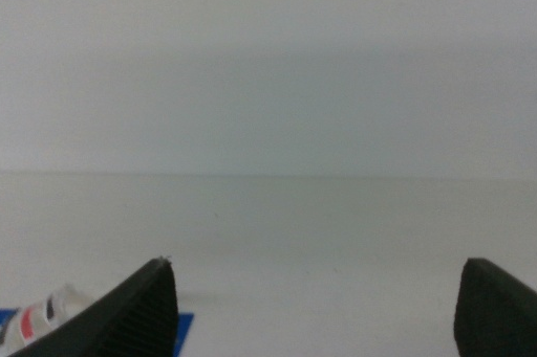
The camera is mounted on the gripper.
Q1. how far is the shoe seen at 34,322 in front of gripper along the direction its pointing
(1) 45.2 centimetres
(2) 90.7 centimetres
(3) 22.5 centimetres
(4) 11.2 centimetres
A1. 3

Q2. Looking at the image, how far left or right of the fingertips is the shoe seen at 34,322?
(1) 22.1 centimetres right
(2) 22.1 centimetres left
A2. 2

